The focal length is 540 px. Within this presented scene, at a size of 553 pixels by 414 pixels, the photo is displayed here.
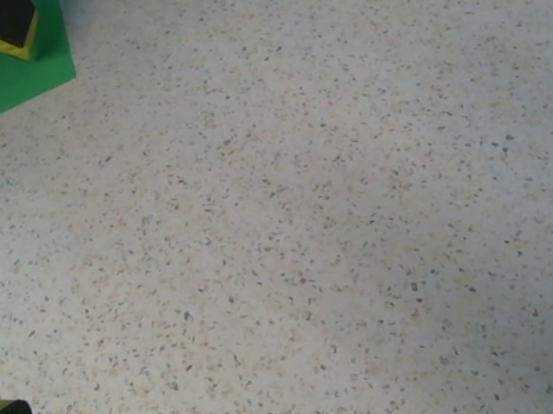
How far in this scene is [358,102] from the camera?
1.129 ft

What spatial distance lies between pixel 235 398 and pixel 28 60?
1.113ft

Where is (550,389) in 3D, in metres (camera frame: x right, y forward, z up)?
(0.122, 0.234, -0.082)

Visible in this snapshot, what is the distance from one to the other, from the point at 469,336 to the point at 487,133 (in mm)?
121

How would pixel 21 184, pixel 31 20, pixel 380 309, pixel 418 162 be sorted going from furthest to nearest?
1. pixel 31 20
2. pixel 21 184
3. pixel 418 162
4. pixel 380 309

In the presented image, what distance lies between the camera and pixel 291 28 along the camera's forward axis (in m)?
0.394

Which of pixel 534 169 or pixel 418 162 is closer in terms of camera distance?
pixel 534 169

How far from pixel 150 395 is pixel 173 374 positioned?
0.052 feet

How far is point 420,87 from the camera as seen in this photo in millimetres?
337

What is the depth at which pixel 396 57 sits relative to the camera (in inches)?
13.97

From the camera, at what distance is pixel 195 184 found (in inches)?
13.52

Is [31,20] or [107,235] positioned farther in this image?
[31,20]

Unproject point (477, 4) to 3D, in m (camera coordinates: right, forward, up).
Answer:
(0.134, 0.361, 0.135)

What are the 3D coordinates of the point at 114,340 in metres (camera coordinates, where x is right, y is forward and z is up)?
(-0.091, 0.301, -0.075)

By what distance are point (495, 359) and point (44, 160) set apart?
1.047ft

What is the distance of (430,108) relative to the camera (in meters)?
0.328

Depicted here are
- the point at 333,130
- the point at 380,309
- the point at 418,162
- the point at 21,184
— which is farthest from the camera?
the point at 21,184

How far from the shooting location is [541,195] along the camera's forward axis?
282mm

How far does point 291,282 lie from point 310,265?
0.046ft

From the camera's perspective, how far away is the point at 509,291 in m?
0.260

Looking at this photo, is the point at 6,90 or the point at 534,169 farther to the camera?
the point at 6,90

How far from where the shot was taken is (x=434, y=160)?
30.9cm

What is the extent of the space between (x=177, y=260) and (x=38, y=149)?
157 millimetres
